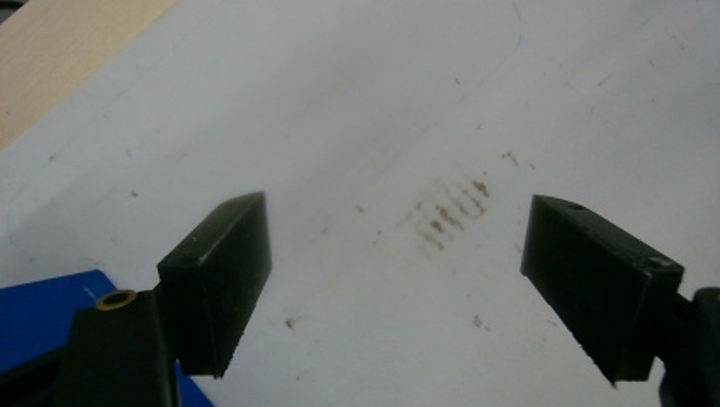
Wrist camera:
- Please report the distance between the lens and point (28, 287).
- 21.7 centimetres
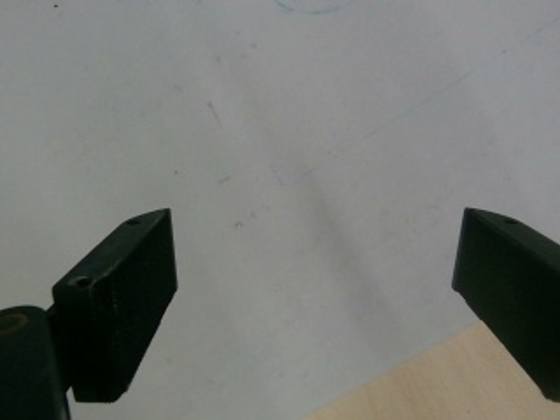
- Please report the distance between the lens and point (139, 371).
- 22.7 centimetres
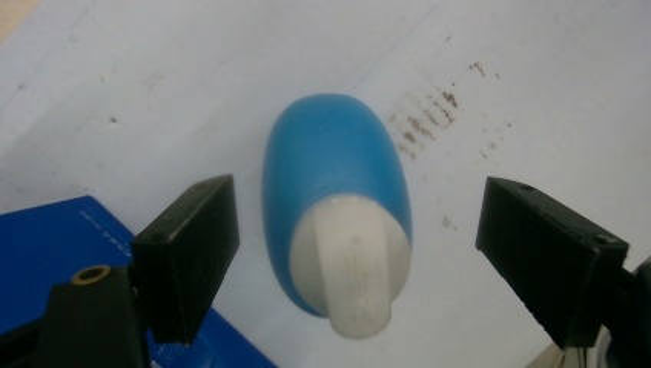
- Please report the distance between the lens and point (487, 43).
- 26.8 centimetres
